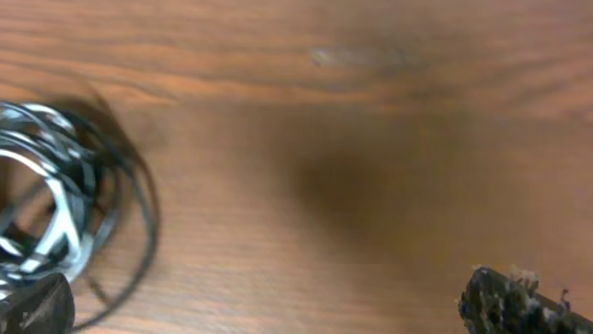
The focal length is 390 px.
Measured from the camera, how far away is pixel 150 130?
282 millimetres

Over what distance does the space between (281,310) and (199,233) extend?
0.244 ft

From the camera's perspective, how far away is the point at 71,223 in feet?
0.747

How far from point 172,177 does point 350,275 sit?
0.139 meters

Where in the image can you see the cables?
[11, 201]

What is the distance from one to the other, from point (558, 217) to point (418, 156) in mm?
99

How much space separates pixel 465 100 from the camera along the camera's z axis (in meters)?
0.301

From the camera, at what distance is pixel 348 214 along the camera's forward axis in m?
0.272

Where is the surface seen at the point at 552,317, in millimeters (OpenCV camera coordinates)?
(48, 28, 77)

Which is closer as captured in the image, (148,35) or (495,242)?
(495,242)

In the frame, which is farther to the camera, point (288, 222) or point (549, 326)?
point (288, 222)

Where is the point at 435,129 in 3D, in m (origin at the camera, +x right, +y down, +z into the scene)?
(0.100, -0.027, 0.293)

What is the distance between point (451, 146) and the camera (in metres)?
0.290

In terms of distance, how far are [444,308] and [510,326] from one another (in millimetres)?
189

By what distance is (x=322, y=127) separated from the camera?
28.9cm

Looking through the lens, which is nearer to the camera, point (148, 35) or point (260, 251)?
point (260, 251)

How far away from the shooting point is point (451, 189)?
0.280 metres

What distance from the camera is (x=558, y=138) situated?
29.5 centimetres
